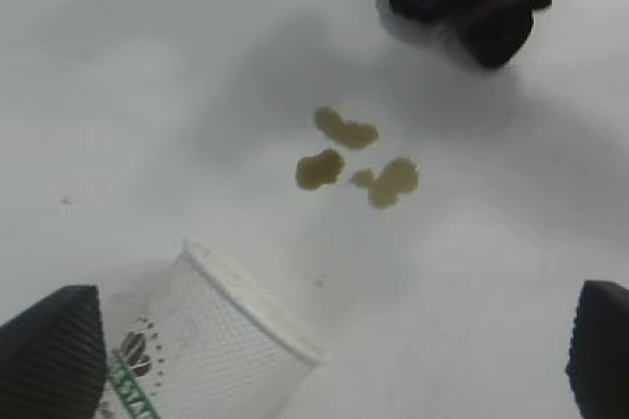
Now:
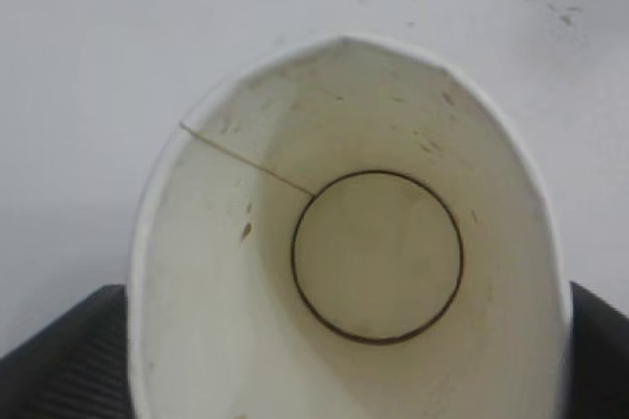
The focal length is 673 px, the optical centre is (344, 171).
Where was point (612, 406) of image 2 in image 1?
on the gripper
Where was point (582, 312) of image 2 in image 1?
on the gripper
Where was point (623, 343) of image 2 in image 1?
on the gripper
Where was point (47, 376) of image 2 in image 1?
on the gripper
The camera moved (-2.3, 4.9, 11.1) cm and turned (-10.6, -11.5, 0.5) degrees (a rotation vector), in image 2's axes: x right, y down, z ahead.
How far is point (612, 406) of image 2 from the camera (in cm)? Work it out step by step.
Match in image 1: it moves with the camera, so can't triangulate
Depth by eye ≈ 9.7 cm
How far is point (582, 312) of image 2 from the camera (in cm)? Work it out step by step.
Match in image 1: it moves with the camera, so can't triangulate
Depth by eye ≈ 10.7 cm
